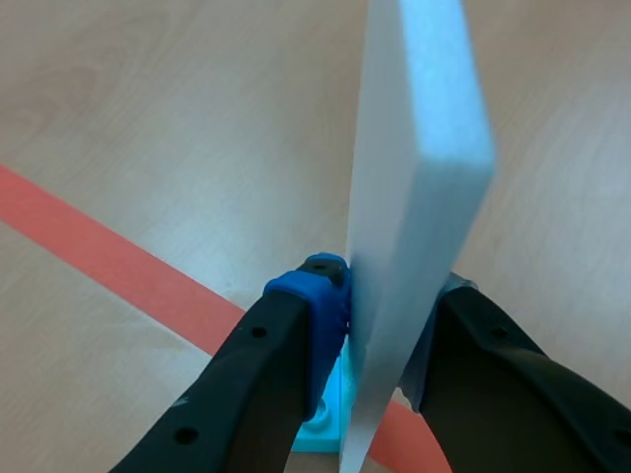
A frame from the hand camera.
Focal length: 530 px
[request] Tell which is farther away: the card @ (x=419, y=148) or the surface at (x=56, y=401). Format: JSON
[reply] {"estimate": "surface at (x=56, y=401)"}
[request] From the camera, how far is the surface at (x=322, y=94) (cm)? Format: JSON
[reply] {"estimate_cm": 24.4}
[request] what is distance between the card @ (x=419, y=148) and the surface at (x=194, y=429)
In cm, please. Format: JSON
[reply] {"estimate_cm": 4.6}
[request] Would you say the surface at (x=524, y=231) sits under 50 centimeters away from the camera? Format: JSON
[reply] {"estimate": true}
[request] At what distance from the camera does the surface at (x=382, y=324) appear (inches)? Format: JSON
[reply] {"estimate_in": 3.2}
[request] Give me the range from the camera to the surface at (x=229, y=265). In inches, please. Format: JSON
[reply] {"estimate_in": 7.7}
